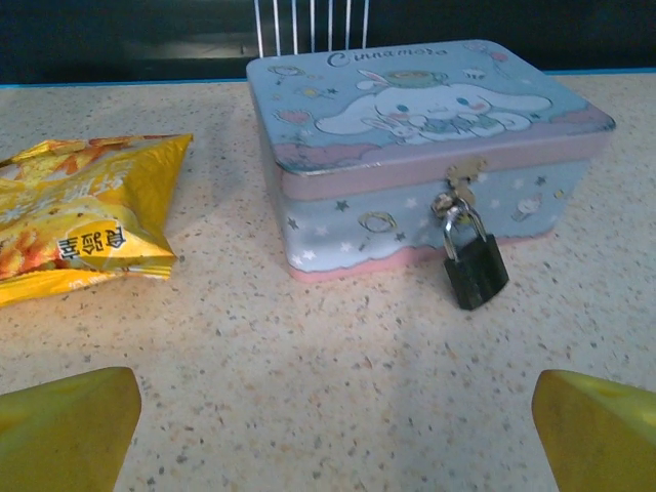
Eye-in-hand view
On a centred gripper, which side is a bumper pad against the small dark padlock near (476, 269) least needed, right or left?
left
To centre the small dark padlock near (476, 269) in the photo, should the small dark padlock near (476, 269) be slid right or left, as seen from the camera?
left
